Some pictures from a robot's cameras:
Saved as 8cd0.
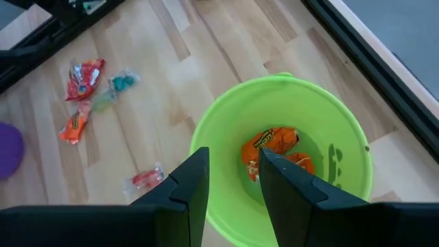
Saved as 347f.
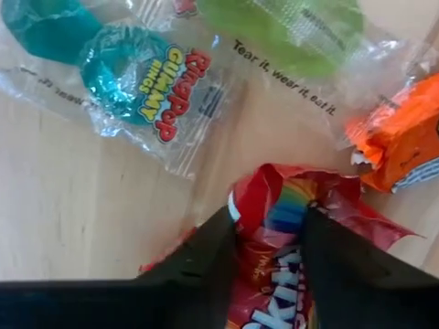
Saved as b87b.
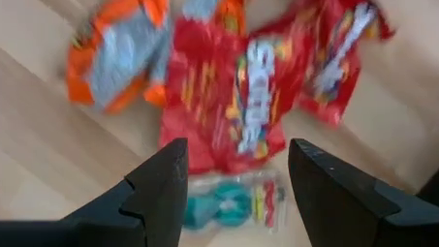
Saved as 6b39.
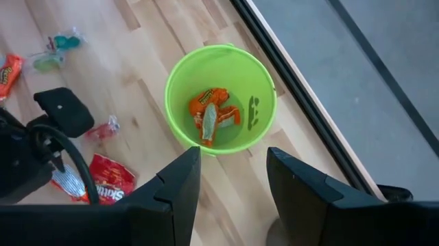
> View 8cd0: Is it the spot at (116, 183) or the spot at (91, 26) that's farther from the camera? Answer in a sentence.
Seen from the camera, of the spot at (116, 183) and the spot at (91, 26) the further one is the spot at (91, 26).
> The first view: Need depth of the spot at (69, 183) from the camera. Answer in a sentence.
The spot at (69, 183) appears at a camera distance of 39.1 centimeters.
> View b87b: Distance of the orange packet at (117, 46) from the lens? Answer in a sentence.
The range from the camera to the orange packet at (117, 46) is 14.8 centimeters.
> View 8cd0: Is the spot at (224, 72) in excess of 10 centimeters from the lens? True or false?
true
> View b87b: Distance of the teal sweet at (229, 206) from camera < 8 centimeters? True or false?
false
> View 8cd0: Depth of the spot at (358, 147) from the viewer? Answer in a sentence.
From where the picture was taken, the spot at (358, 147) is about 16.9 centimeters away.
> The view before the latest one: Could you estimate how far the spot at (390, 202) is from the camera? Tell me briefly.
The spot at (390, 202) sits 6.4 centimeters from the camera.
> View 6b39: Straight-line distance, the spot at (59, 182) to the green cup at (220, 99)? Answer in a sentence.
The spot at (59, 182) and the green cup at (220, 99) are 28.2 centimeters apart.
